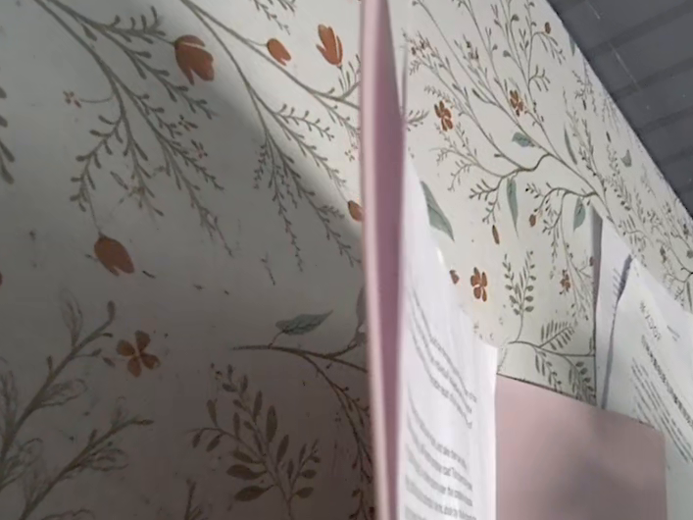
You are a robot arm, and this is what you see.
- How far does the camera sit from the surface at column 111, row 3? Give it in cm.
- 21.9 centimetres.
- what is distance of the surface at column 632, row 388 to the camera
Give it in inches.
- About 18.3 inches from the camera.
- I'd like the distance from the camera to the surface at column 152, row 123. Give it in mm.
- Looks like 218 millimetres.
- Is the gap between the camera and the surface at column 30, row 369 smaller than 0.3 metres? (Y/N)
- Y
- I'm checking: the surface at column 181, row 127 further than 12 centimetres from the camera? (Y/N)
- Y
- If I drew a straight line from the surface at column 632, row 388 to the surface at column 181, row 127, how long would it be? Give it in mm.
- I'd say 377 millimetres.
